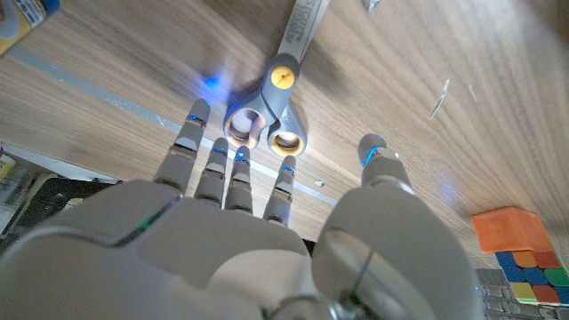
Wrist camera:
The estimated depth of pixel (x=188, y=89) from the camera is 174 mm.
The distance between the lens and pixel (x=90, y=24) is 137 mm.
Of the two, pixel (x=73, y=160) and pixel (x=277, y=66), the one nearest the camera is pixel (x=277, y=66).
